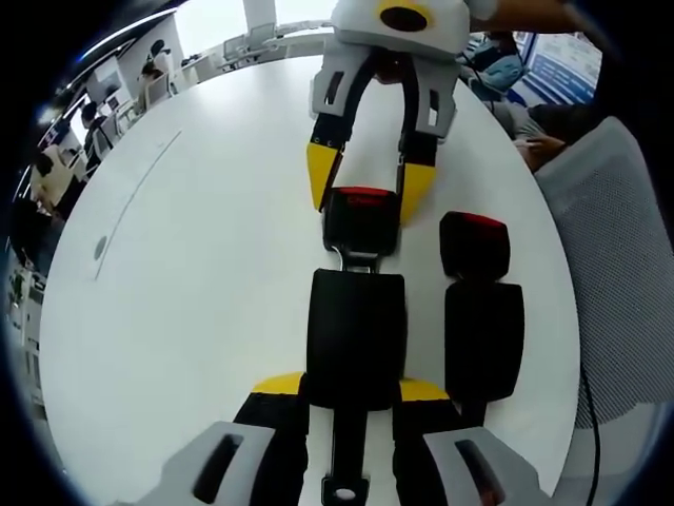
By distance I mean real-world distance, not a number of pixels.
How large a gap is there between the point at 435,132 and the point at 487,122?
26.0cm

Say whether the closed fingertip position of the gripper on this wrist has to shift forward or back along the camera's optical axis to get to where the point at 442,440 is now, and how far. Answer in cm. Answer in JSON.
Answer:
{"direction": "back", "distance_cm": 6.3}

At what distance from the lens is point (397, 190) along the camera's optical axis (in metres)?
0.157

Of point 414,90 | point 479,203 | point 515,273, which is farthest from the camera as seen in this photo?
point 479,203

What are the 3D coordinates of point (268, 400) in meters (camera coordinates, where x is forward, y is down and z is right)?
(0.080, 0.056, -0.033)

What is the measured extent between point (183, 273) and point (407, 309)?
184 mm

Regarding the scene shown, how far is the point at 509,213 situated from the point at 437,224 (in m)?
0.093

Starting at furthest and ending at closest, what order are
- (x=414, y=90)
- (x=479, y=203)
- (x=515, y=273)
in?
(x=479, y=203) > (x=515, y=273) > (x=414, y=90)

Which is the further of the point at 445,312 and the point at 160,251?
the point at 160,251

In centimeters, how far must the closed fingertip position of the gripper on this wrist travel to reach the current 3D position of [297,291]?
6.7

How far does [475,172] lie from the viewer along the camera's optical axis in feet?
0.649

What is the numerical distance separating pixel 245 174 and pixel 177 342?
0.171 metres

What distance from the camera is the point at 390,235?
148 millimetres

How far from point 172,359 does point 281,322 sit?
10.5 centimetres

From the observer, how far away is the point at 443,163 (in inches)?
7.89

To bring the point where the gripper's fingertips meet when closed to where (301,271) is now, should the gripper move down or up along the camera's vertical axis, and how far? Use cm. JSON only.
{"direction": "up", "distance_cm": 5.7}

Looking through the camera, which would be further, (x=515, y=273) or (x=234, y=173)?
(x=234, y=173)

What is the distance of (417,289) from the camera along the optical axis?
0.150 meters

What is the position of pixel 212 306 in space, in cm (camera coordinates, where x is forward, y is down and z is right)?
(14.6, 2.8, -10.1)

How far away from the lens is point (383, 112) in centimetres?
24.3

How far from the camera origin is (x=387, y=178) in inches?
7.46

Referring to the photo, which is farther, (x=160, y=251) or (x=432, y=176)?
(x=160, y=251)

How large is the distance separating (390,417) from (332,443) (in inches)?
1.59

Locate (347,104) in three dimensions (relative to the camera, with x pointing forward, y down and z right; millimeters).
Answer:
(124, -114, 1)

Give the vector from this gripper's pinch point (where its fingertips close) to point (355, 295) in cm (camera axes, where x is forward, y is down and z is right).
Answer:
(0.1, -4.5, 0.2)

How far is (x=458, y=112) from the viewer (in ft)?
0.843

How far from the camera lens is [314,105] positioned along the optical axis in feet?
0.406
